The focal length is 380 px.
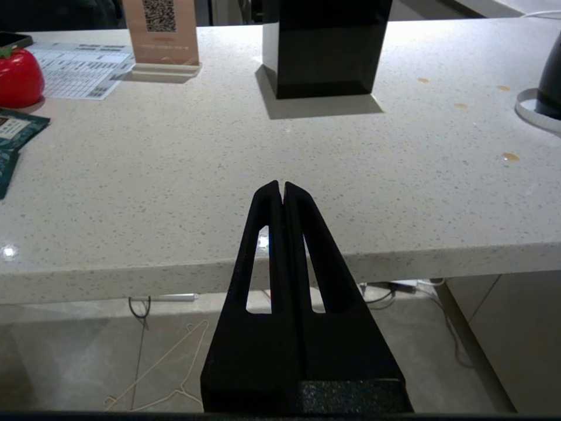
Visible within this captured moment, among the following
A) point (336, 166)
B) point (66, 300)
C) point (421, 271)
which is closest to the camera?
point (66, 300)

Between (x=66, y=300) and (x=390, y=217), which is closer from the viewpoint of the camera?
(x=66, y=300)

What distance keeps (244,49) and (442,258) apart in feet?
1.599

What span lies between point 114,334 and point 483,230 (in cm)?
113.6

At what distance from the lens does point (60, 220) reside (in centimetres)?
32.4

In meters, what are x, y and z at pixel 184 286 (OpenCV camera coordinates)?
(-0.079, 0.063, 0.310)

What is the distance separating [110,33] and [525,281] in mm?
1046

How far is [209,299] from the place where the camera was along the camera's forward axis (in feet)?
4.159

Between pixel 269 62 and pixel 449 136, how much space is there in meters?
0.253

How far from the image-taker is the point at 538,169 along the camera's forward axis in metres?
0.414

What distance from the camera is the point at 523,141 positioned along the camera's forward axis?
17.87 inches

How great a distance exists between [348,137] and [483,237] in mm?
180

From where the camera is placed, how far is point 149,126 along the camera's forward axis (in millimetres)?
452

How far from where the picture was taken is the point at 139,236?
315 mm

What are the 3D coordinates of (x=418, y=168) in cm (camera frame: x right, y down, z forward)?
(14.1, -4.3, 40.6)

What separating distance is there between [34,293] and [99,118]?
25.0 cm

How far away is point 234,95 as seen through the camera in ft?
1.698

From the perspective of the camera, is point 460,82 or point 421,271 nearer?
point 421,271

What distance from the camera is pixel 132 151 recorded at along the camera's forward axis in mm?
409

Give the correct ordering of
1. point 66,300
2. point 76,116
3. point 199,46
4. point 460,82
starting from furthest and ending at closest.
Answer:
point 199,46, point 460,82, point 76,116, point 66,300

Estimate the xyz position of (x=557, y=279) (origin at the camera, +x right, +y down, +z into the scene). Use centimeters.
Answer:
(58.2, 14.7, 85.1)

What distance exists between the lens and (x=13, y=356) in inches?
42.78

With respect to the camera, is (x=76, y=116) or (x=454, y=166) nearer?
(x=454, y=166)
